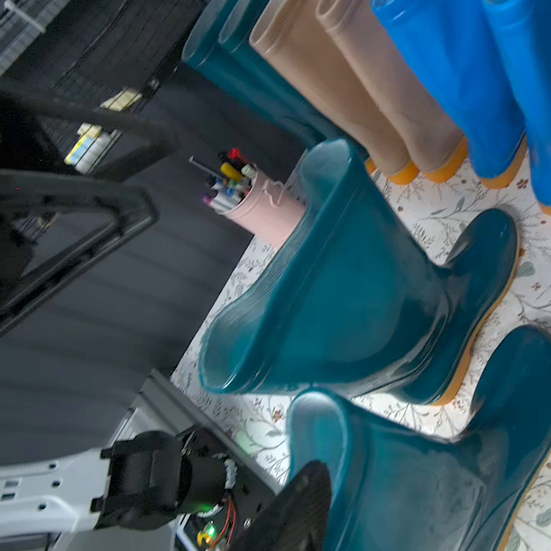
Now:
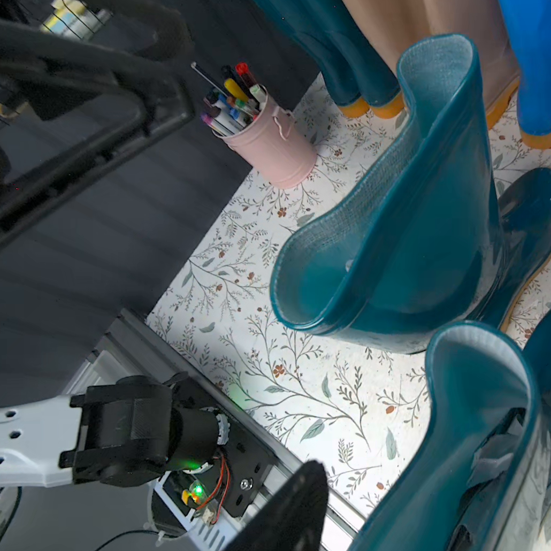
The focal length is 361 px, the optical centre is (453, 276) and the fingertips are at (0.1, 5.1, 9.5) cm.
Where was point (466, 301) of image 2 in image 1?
[410, 344]
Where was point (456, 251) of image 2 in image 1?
[374, 306]
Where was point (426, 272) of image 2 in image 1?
[342, 329]
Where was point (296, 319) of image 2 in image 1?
[218, 383]
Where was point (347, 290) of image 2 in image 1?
[250, 358]
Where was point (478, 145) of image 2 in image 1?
[378, 216]
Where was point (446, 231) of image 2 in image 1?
[356, 292]
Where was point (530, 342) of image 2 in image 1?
[484, 373]
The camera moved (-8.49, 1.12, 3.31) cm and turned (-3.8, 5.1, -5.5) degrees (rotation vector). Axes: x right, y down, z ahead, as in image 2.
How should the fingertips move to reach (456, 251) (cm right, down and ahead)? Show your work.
Same point in image 1: (374, 306)
Lens distortion: small
Corrected for the turn = (374, 306) rotated by (3.8, -5.1, 5.5) degrees = (338, 273)
Shift in x = 338 - 456 = -118 px
Pixels from centre = 338 - 453 = -115 px
Depth = (focal length * move right - pixels from centre * move ahead) / shift = (361 * (-8.49) - (-115) * 3.31) / (-118) = (-3064.89 - (-380.65)) / (-118) = -2684.24 / (-118) = 22.7 cm
Right of the camera = (x - centre x) * depth / focal length = (456 - 453) * 22.7 / 361 = 0.2 cm
Down from the camera = (y - centre y) * depth / focal length = (251 - 276) * 22.7 / 361 = -1.6 cm
From the fingertips = (right, down, depth) - fingertips = (0.2, -1.6, 22.7) - (0.1, 5.1, 9.5) = (0.1, -6.7, 13.2) cm
Is that point where the fingertips would close? no
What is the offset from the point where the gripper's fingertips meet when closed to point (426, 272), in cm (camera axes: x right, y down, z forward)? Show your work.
Same point in image 1: (342, 329)
Lens distortion: small
Corrected for the turn = (342, 329) rotated by (3.8, -5.1, 5.5) degrees = (303, 293)
Shift in x = 303 - 426 = -123 px
Pixels from centre = 303 - 453 = -150 px
Depth = (focal length * move right - pixels from centre * move ahead) / shift = (361 * (-8.49) - (-150) * 3.31) / (-123) = (-3064.89 - (-496.5)) / (-123) = -2568.39 / (-123) = 20.9 cm
Right of the camera = (x - centre x) * depth / focal length = (426 - 453) * 20.9 / 361 = -1.6 cm
Down from the camera = (y - centre y) * depth / focal length = (272 - 276) * 20.9 / 361 = -0.2 cm
From the fingertips = (right, down, depth) - fingertips = (-1.6, -0.2, 20.9) - (0.1, 5.1, 9.5) = (-1.7, -5.3, 11.4) cm
Is that point where the fingertips would close? no
